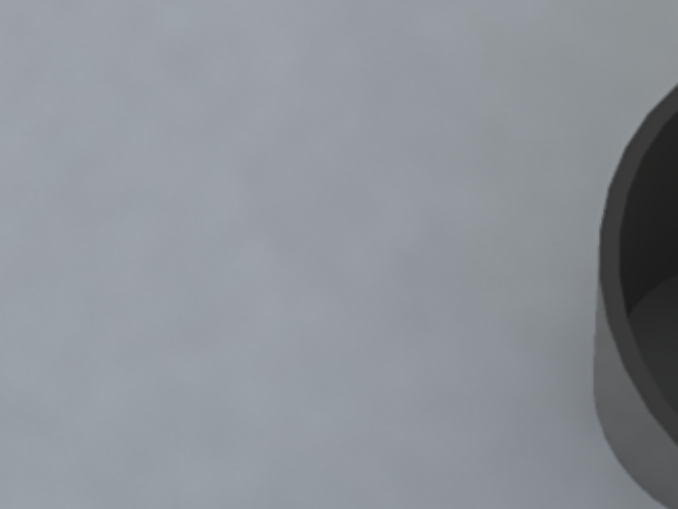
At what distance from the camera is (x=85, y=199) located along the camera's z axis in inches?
11.82

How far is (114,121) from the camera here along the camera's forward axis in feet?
1.005

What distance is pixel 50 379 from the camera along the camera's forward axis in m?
0.287

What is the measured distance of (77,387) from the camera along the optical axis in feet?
0.941

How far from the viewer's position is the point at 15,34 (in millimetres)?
314

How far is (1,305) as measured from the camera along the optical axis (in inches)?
11.52

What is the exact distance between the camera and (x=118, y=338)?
0.290 metres

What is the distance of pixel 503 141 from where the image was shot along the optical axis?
0.303m
